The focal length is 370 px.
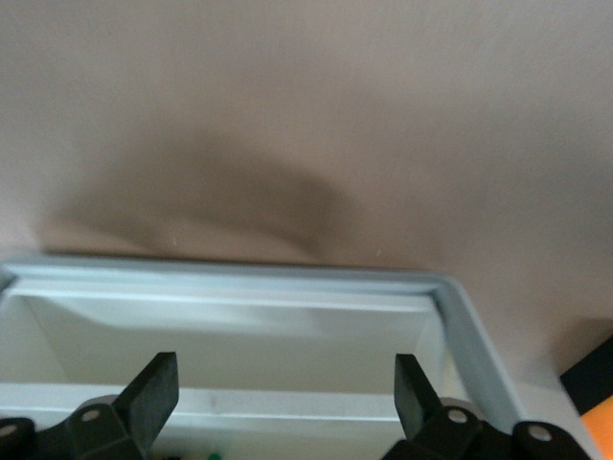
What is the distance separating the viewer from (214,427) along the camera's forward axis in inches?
6.66

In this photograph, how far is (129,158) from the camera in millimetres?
195

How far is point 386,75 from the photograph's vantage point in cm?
16.8

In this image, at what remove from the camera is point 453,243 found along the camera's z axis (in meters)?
0.221

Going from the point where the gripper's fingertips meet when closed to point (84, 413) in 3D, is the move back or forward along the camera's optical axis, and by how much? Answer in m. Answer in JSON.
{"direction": "back", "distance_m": 0.061}

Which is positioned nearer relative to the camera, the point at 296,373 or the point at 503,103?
the point at 503,103

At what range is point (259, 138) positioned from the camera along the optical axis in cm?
18.7

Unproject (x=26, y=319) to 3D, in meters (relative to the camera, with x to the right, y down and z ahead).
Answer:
(-0.166, 0.050, 0.216)

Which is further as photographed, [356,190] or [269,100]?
[356,190]

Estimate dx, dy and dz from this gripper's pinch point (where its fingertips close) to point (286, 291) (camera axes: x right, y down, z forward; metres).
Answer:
(-0.003, -0.028, 0.059)

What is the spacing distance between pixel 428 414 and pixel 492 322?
0.572ft

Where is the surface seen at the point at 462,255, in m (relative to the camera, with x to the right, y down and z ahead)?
(0.093, 0.013, 0.227)

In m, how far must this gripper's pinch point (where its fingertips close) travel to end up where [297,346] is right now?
0.076

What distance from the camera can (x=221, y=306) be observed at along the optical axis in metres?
0.220

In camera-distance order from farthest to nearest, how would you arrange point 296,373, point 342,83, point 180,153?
point 296,373 > point 180,153 > point 342,83

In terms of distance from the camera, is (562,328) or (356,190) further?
(562,328)

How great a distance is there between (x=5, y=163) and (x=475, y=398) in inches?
10.67

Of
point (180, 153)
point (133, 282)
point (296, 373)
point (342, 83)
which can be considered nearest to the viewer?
point (342, 83)

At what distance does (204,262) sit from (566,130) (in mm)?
212

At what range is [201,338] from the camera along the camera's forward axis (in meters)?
0.237

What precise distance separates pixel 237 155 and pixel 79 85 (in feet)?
0.259

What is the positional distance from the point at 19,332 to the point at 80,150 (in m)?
0.113

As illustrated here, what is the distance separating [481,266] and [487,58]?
12.3 cm

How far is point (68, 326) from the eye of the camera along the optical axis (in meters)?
0.227

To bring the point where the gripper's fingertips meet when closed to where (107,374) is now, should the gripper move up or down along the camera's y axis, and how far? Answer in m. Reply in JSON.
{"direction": "down", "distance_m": 0.037}

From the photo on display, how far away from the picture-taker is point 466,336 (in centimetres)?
20.1

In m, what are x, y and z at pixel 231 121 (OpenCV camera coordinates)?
(-0.038, -0.055, 0.182)
